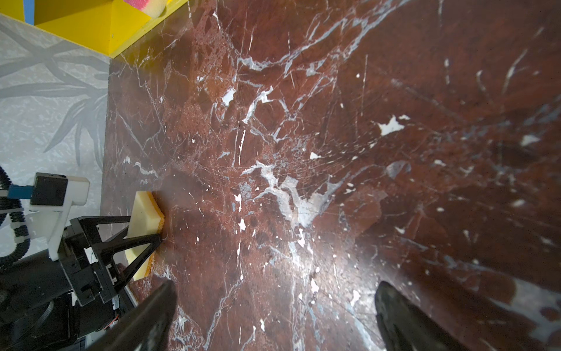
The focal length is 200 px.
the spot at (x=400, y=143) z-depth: 11 centimeters.
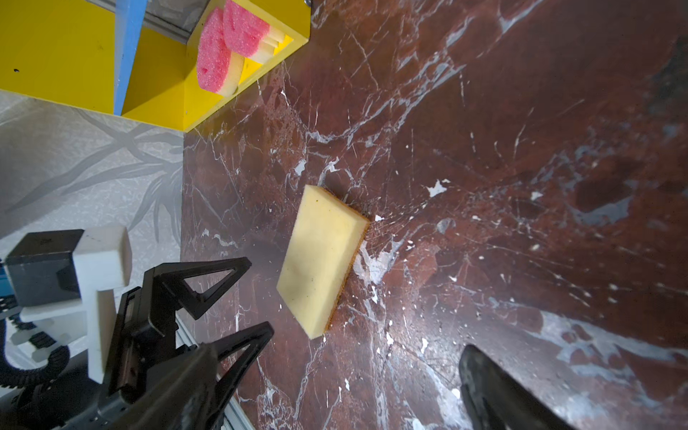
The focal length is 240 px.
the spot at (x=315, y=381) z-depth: 25 centimeters.
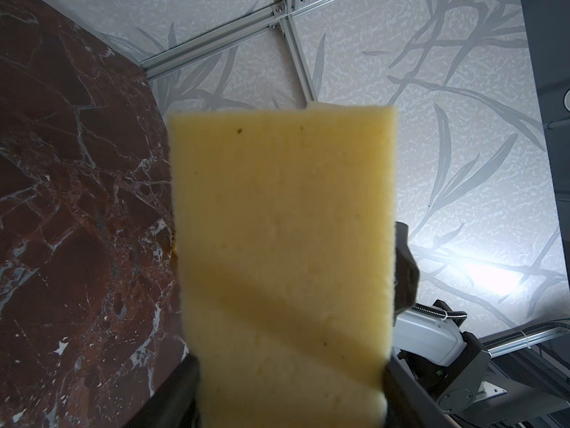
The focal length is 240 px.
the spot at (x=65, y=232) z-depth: 27 centimeters.
